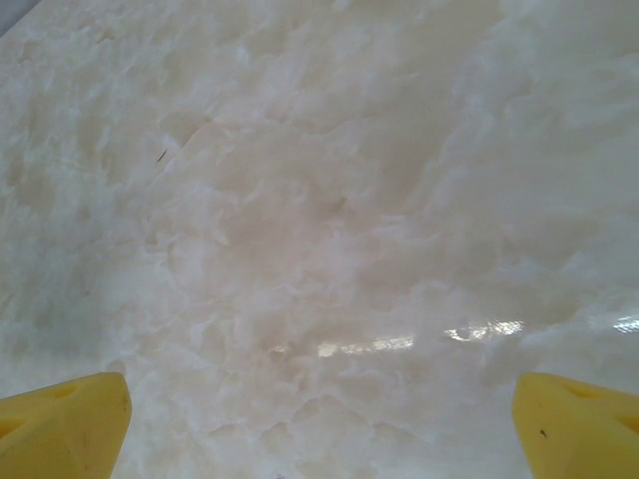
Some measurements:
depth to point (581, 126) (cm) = 17.2
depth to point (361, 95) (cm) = 22.5
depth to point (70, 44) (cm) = 38.5
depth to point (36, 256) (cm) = 35.5
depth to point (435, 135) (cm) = 20.2
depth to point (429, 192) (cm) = 19.8
